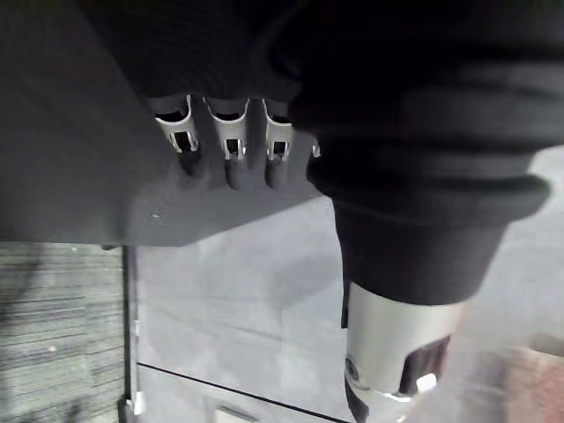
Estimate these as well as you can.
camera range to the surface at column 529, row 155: 0.05 m
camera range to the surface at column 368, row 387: 0.09 m
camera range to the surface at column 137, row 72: 0.07 m
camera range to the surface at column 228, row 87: 0.07 m
